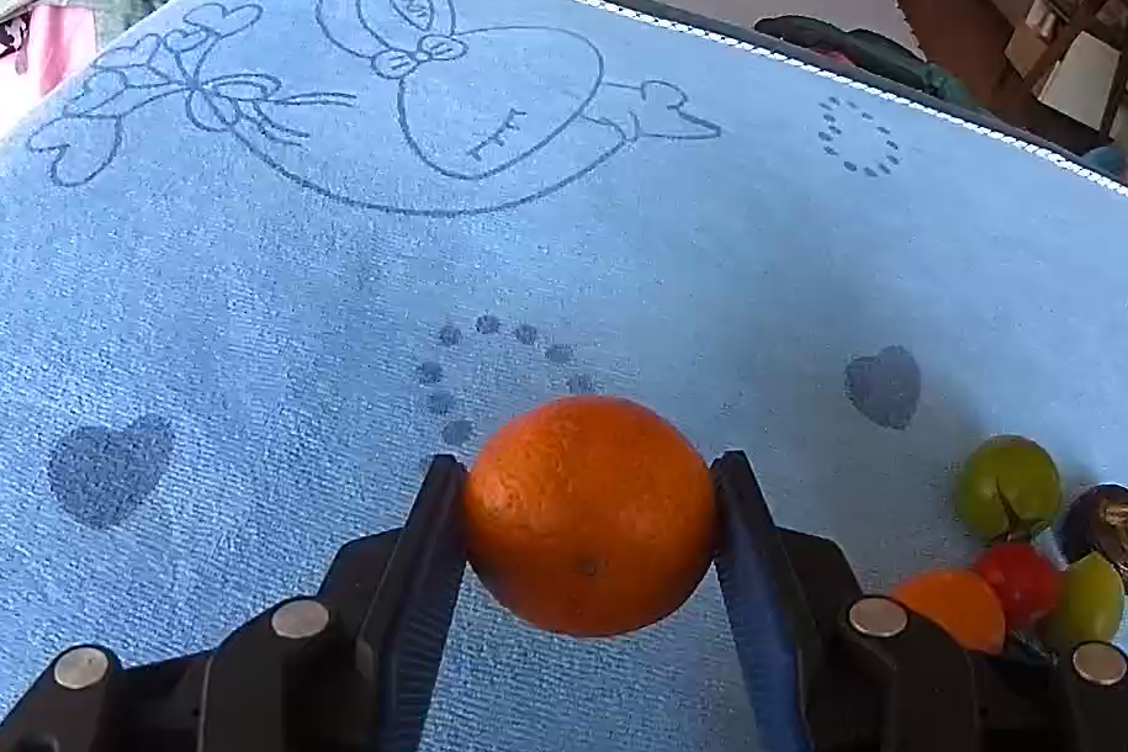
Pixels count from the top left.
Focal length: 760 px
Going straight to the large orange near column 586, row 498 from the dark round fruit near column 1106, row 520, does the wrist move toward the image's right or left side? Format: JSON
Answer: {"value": "left"}
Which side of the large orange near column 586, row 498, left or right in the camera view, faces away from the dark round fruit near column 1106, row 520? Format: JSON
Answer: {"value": "left"}
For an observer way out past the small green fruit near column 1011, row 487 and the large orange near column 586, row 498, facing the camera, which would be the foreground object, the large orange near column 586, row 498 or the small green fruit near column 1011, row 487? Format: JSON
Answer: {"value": "the small green fruit"}
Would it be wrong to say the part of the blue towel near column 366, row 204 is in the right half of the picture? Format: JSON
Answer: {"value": "yes"}
